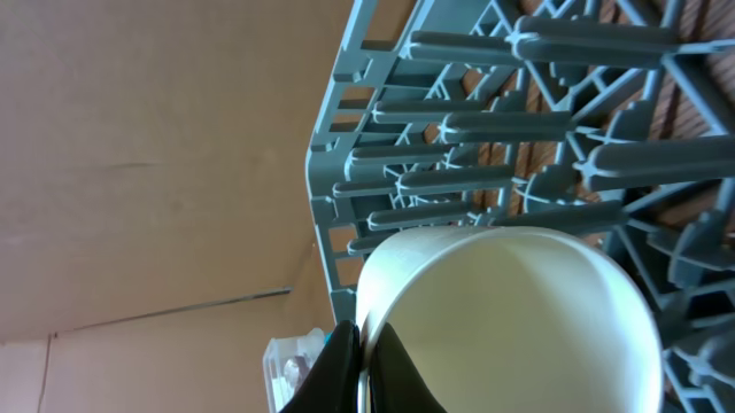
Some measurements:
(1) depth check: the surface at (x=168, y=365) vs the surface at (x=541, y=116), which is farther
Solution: I'd go with the surface at (x=168, y=365).
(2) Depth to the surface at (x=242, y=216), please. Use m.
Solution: Maybe 0.607 m.
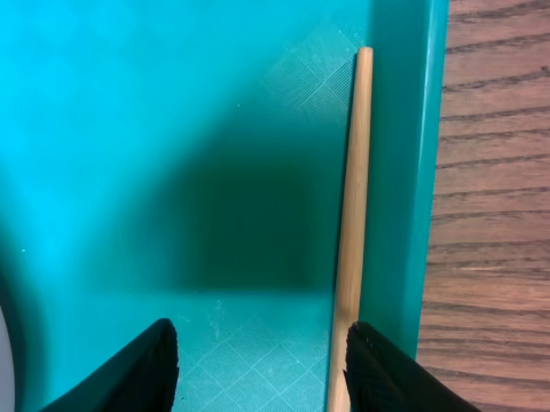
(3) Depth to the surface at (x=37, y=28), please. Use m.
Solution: Maybe 0.109 m.
